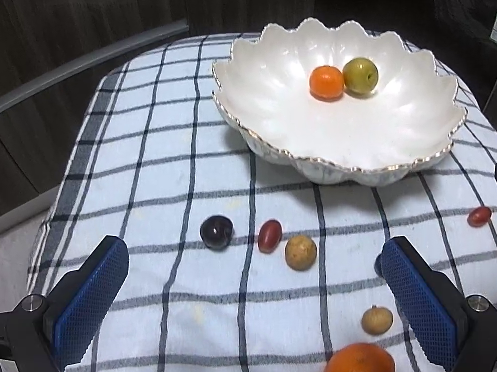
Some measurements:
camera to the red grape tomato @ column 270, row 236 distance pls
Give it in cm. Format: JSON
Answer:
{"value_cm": 24.5}
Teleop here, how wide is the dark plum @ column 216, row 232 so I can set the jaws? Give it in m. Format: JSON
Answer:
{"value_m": 0.029}
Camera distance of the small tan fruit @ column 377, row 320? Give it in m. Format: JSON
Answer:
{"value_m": 0.182}
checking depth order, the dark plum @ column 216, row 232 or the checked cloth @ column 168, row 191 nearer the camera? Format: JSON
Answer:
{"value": "dark plum"}
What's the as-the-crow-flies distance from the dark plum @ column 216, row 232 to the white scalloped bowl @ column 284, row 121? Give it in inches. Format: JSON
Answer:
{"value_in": 6.5}
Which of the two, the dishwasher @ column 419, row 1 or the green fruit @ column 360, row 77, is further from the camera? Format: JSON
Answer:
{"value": "dishwasher"}
